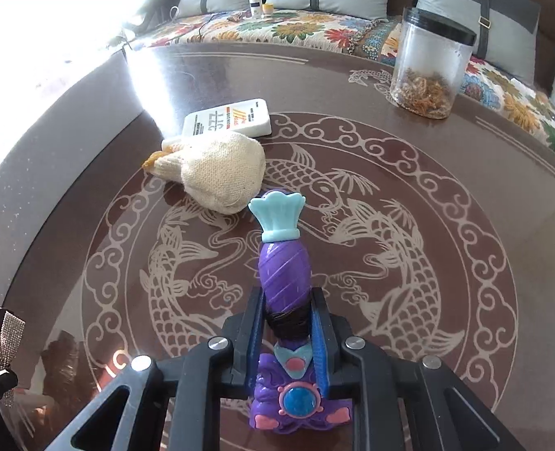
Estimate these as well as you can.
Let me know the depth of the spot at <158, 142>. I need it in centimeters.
Estimated at 24.3 centimeters.

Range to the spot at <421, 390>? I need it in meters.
The spot at <421, 390> sits about 0.050 meters away.

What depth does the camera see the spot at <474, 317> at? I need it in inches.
Somewhere near 4.9 inches.

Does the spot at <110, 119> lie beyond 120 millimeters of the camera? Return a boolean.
True

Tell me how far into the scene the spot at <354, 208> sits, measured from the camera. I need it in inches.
That's 7.0 inches.

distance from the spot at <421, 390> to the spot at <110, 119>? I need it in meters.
About 0.365 meters apart.

